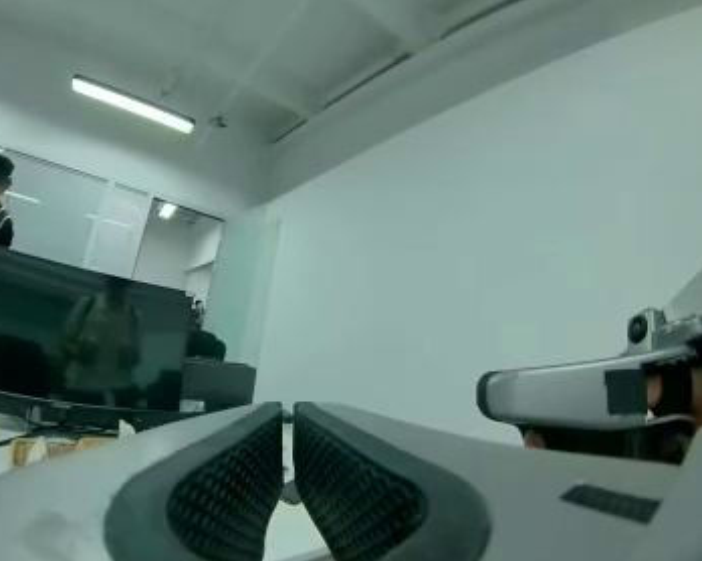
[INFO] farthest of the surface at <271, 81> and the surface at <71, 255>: The surface at <271, 81>.
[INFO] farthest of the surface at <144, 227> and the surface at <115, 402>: The surface at <144, 227>.
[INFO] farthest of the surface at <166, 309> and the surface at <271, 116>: The surface at <271, 116>.
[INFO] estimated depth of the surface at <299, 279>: 240 centimeters.
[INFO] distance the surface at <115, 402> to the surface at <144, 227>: 267 centimeters.
